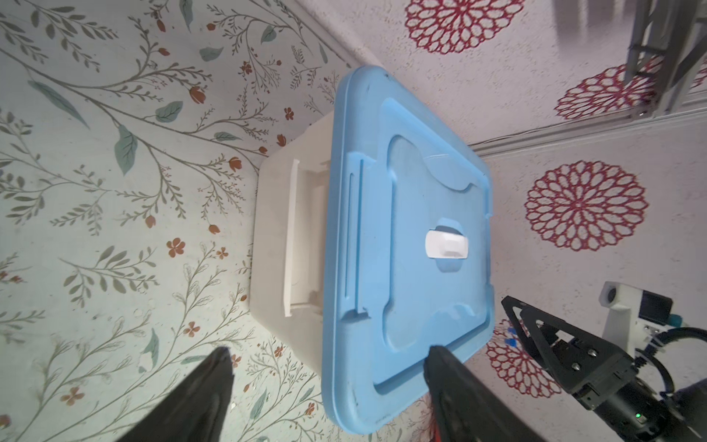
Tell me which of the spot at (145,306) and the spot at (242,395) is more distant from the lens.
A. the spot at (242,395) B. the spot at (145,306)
A.
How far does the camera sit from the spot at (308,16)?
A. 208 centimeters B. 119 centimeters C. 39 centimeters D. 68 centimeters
C.
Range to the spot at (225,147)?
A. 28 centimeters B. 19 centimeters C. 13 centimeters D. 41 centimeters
A.
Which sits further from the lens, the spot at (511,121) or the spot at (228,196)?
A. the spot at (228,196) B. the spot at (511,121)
B.
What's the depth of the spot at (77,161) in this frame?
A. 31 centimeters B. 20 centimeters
B.
